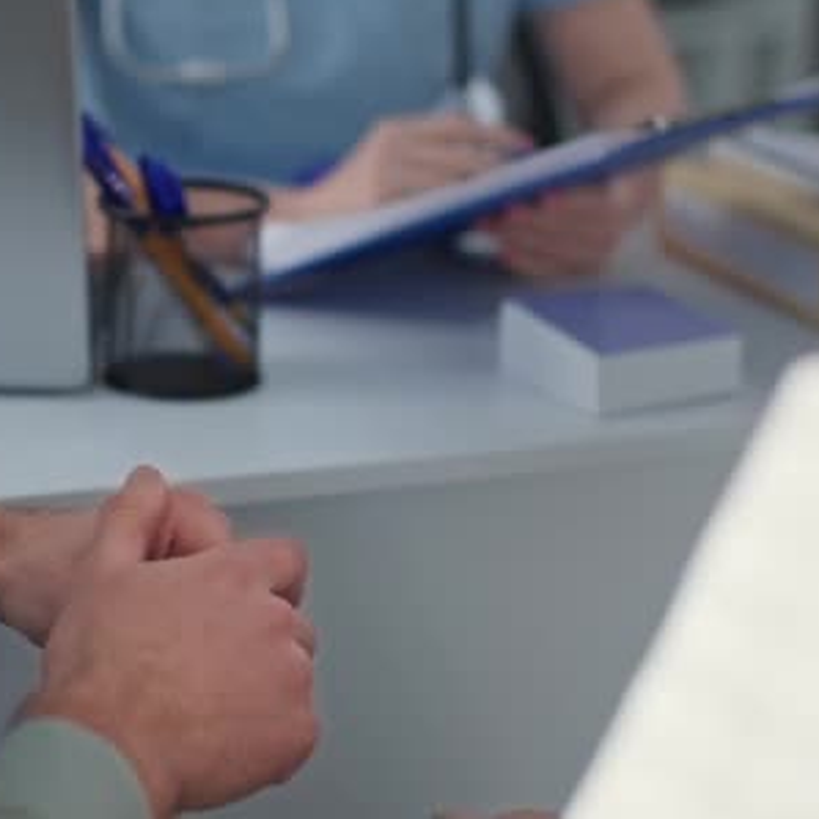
Operator: The white box at column 616, row 347 length?
Robot: Approx. 12 cm
